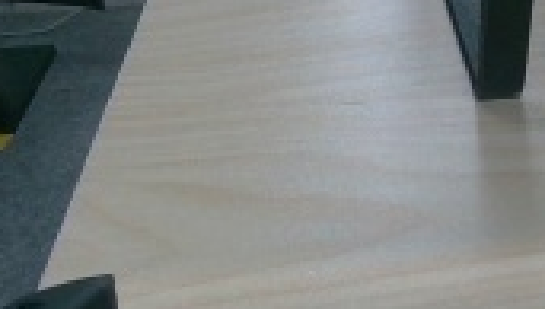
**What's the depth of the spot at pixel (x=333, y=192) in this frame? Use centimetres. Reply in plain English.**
The spot at pixel (x=333, y=192) is at a depth of 16.9 cm.

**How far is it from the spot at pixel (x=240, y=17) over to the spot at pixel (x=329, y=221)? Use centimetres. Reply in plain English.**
The 3D distance between the spot at pixel (x=240, y=17) and the spot at pixel (x=329, y=221) comes to 10.7 cm.

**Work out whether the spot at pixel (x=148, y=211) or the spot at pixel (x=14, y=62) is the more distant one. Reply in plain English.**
Of the spot at pixel (x=148, y=211) and the spot at pixel (x=14, y=62), the more distant from the viewpoint is the spot at pixel (x=14, y=62).

